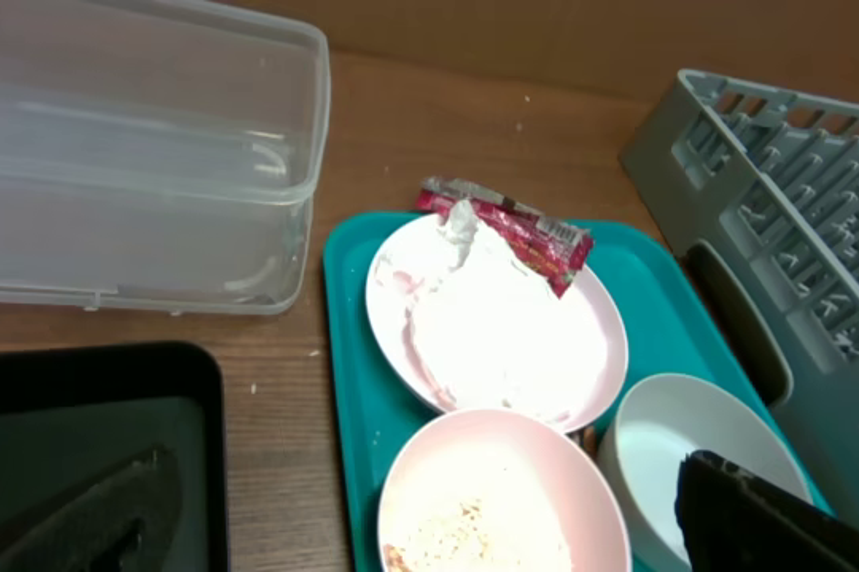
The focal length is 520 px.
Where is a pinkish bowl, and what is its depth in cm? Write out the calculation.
Pixel: (503, 475)
Edges: (382, 490), (610, 490)
Apparent size = 610 − 382 = 228 px
True size ≈ 11.6 cm
Distance = focal length × true size ÷ apparent size = 520 × 11.6 ÷ 228 = 26.5 cm
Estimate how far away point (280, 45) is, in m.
0.362
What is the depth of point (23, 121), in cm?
37.1
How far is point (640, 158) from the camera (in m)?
0.546
